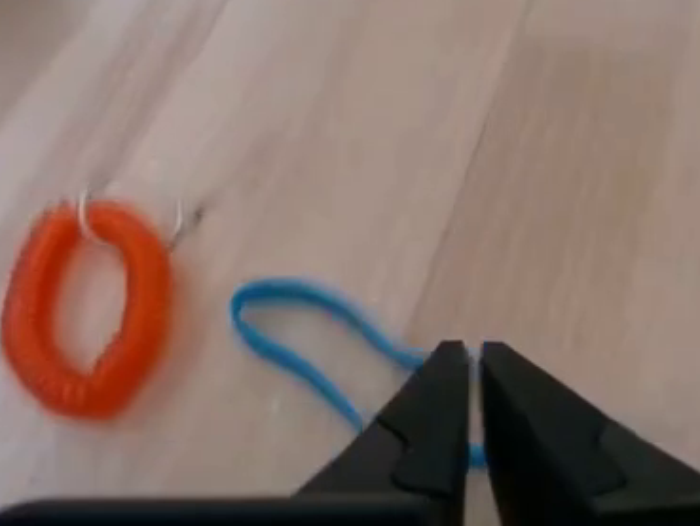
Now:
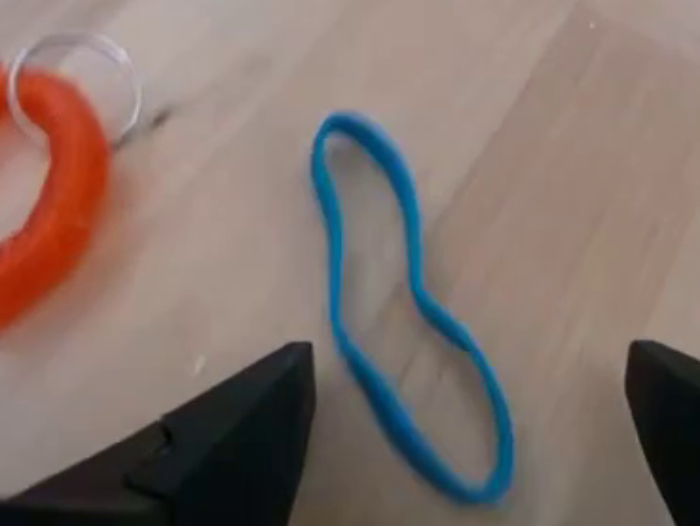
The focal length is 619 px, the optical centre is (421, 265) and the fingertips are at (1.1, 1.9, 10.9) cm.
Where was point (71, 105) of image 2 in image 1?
[130, 224]
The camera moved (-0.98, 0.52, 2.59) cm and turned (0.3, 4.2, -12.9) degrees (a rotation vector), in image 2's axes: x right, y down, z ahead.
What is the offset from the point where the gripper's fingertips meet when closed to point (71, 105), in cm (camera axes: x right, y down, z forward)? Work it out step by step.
In image 1: (130, 224)
Lens distortion: small
Without the rotation = (130, 224) rotated by (-0.3, -4.2, 12.9) degrees = (90, 154)
Parallax in y = 154 - 105 = 49 px
Pixels from centre = 154 - 265 = -111 px
Depth = (focal length × move down - pixels from centre × move ahead) / parallax = (619 × 0.52 - (-111) × 2.59) / 49 = (321.88 - (-287.49)) / 49 = 609.37 / 49 = 12.4 cm
Right of the camera = (x - centre x) × depth / focal length = (71 - 421) × 12.4 / 619 = -7.0 cm
Down from the camera = (y - centre y) × depth / focal length = (105 - 265) × 12.4 / 619 = -3.2 cm
Offset = (right, down, depth) - fingertips = (-7.0, -3.2, 12.4) - (1.1, 1.9, 10.9) = (-8.1, -5.1, 1.5) cm
Between the fingers? no
